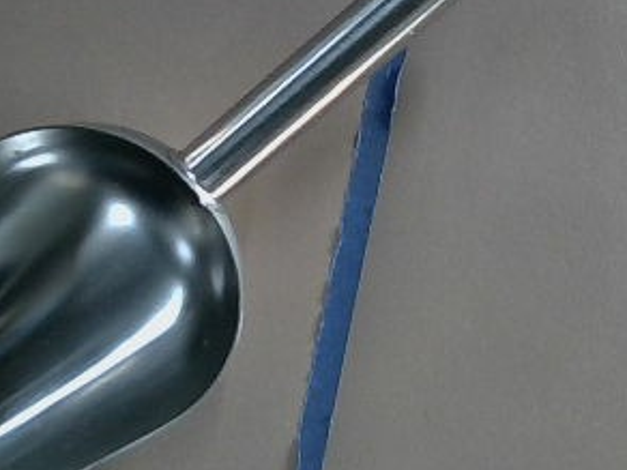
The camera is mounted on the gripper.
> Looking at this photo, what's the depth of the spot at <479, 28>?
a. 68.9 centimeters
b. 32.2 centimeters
b
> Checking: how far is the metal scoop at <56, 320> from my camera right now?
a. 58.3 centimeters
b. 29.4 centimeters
b
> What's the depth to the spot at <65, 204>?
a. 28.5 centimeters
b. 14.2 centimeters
a
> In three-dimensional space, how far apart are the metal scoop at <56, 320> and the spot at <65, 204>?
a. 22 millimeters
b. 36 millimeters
b
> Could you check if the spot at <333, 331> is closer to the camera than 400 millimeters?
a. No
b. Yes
b
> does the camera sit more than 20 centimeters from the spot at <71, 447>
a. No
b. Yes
b
